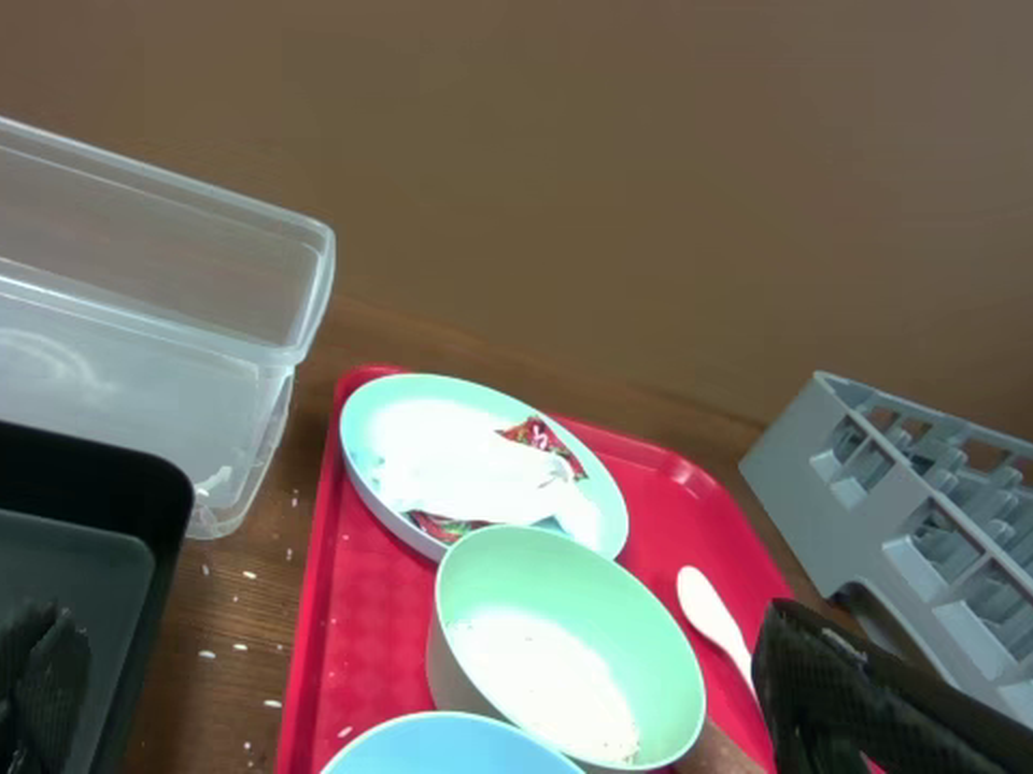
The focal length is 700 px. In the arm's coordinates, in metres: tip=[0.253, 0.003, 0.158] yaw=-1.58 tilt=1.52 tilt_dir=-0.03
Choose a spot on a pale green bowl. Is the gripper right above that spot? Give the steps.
Pale green bowl: at (517, 568)
Where the gripper would land: below the image
Error right in the image ≈ 0.097 m
Error up in the image ≈ 0.181 m
Image right, in the arm's axes = (cos(yaw), sin(yaw)) = (cos(-1.58), sin(-1.58)) = (-0.009, -1.000)
Image up, in the arm's axes = (-sin(yaw), cos(yaw)) = (1.000, -0.009)
Move = error right × image right + error up × image up = 0.097 × (-0.009, -1.000) + 0.181 × (1.000, -0.009) = (0.180, -0.099) m
Target = tip + move = (0.253, 0.003) + (0.180, -0.099) = (0.433, -0.096) m
Distance to move = √(0.180² + (-0.099)²) = 0.205 m
Lined up (within 0.02 m)? 0.205 ≥ 0.02, so no
